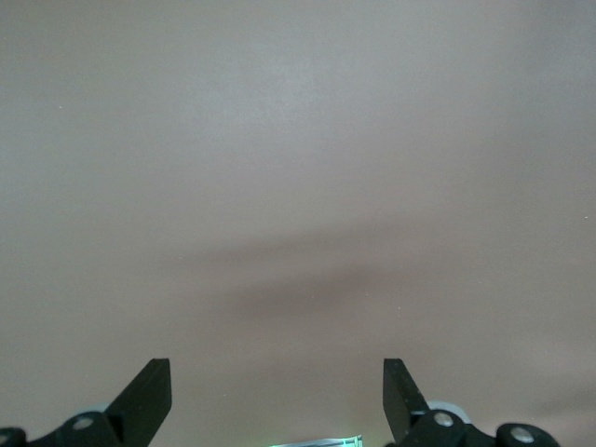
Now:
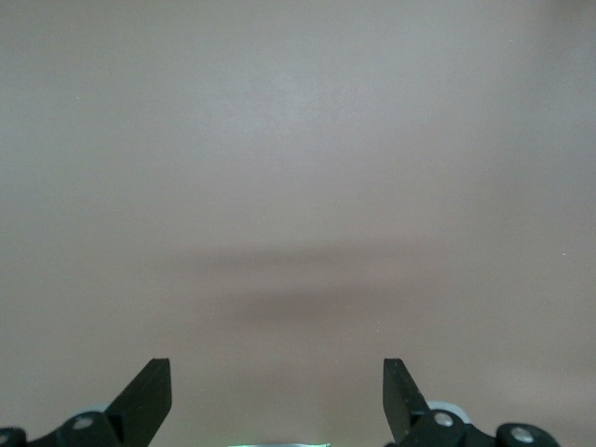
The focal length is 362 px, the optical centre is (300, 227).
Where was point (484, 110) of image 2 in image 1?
[490, 74]
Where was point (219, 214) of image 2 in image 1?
[222, 213]
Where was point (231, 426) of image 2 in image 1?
[258, 428]
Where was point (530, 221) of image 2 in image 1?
[547, 186]
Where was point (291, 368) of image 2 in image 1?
[314, 363]
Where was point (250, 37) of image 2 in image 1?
[235, 22]
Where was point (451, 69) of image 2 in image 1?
[451, 34]
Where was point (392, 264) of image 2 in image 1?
[407, 247]
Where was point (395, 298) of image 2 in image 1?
[413, 281]
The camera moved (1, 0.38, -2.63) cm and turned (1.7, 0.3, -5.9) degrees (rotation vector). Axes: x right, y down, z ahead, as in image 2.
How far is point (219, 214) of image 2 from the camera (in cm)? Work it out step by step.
Same point in image 1: (222, 213)
Lens distortion: small
Corrected for the turn = (222, 213) rotated by (-1.7, -0.3, 5.9) degrees = (221, 216)
Shift in x = 221 - 219 = 2 px, too small to triangulate
Estimated depth: about 59.7 cm
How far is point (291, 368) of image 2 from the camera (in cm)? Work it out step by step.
Same point in image 1: (314, 363)
Lens distortion: small
Corrected for the turn = (314, 363) rotated by (-1.7, -0.3, 5.9) degrees = (297, 376)
Shift in y = 376 - 368 = 8 px, too small to triangulate
Estimated depth: about 65.3 cm
